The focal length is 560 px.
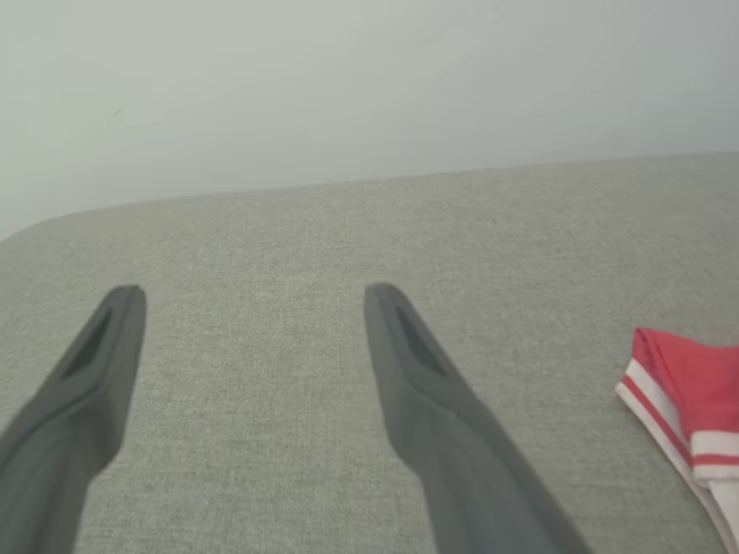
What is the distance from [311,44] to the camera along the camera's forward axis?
0.603 m

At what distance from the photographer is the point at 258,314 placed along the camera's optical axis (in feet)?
1.054

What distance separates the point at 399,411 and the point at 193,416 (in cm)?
20.1

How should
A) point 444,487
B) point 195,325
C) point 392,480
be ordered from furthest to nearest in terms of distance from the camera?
1. point 195,325
2. point 392,480
3. point 444,487

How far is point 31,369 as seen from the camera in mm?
298

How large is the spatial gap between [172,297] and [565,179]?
29.7 centimetres

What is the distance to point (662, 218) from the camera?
0.373m

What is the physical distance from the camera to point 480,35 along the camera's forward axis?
599 mm

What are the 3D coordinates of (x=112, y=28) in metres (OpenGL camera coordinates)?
(-0.290, 0.286, -0.590)

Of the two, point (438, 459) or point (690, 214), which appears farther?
point (690, 214)

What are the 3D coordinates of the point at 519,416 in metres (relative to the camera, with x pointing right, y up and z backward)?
(0.063, -0.059, -0.250)

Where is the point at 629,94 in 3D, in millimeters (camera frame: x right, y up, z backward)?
(276, 196, -633)

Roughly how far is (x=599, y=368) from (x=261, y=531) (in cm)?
16.4

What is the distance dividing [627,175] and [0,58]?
2.245 feet

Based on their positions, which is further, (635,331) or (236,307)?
(236,307)

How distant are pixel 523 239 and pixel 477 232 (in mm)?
29

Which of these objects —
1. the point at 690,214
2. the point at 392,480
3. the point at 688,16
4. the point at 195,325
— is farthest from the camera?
the point at 688,16

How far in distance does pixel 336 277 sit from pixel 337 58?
35.8 cm

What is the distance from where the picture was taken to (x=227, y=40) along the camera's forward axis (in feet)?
1.967

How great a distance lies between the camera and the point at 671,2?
584mm

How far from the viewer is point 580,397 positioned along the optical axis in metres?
0.256

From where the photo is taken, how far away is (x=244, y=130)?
0.655 m
